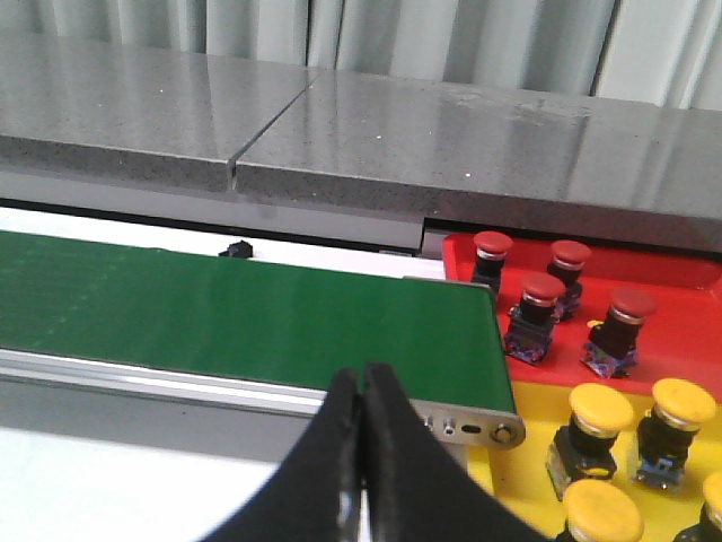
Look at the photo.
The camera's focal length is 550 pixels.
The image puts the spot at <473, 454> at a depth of 363 mm.
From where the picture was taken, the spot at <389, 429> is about 87 mm away.
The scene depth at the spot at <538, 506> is 368 mm.
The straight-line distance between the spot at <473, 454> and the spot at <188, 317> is 218 mm.
